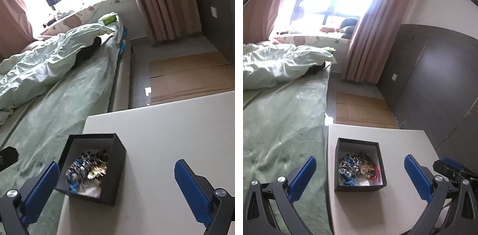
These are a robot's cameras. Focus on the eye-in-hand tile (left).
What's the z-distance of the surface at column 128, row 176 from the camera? In camera coordinates, the surface at column 128, row 176 has a depth of 262 mm.
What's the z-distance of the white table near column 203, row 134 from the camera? In camera coordinates, the white table near column 203, row 134 has a depth of 255 mm.
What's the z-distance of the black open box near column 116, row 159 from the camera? In camera coordinates, the black open box near column 116, row 159 has a depth of 252 mm.
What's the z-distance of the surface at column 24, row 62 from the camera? In camera coordinates, the surface at column 24, row 62 has a depth of 1016 mm.
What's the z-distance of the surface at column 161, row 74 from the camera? In camera coordinates, the surface at column 161, row 74 has a depth of 1159 mm.
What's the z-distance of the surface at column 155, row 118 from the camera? In camera coordinates, the surface at column 155, row 118 has a depth of 326 mm.
